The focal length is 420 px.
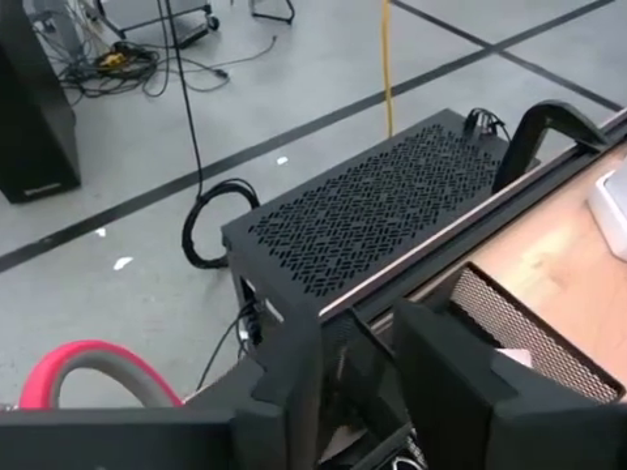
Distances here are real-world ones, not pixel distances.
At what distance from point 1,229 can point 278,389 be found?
1750 mm

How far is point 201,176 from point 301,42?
3.926 ft

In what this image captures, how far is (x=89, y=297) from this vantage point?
1271 mm

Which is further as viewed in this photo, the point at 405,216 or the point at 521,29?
the point at 521,29

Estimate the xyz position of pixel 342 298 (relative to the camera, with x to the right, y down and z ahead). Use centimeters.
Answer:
(1.9, 4.2, 27.9)

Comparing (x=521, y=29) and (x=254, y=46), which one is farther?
(x=521, y=29)

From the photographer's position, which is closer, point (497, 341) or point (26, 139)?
point (497, 341)

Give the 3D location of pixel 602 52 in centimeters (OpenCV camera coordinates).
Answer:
(162.6, -102.4, 235.8)

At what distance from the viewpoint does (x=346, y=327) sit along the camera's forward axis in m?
0.180

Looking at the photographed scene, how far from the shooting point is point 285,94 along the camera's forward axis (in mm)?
2027

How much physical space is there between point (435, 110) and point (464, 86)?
285mm

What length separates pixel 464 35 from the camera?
2.479 metres

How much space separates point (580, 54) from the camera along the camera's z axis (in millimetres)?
2348

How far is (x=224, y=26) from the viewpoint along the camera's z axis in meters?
2.493

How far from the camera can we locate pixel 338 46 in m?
2.352

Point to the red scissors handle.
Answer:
(90, 372)

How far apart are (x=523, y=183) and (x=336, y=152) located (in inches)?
55.87

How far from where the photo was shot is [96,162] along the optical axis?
1.676 meters
